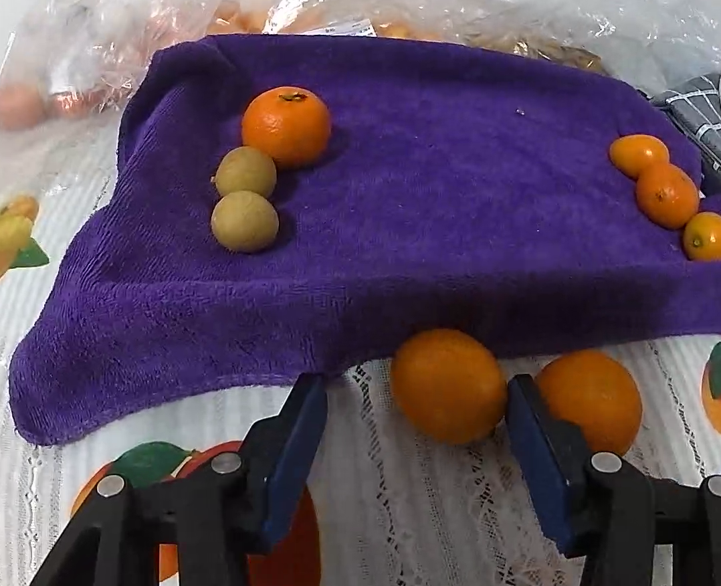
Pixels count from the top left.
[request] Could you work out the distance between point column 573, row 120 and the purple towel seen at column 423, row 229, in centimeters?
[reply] Approx. 18.7 centimeters.
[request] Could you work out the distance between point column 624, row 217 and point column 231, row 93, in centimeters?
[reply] Approx. 23.4 centimeters.
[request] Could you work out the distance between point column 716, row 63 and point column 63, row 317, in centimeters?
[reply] Approx. 53.1 centimeters.
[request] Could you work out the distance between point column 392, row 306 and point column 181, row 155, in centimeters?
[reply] Approx. 12.0 centimeters.
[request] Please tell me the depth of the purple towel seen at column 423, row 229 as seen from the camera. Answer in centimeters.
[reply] Approx. 17.0 centimeters.
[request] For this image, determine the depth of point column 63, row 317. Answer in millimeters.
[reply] Approx. 99 millimeters.
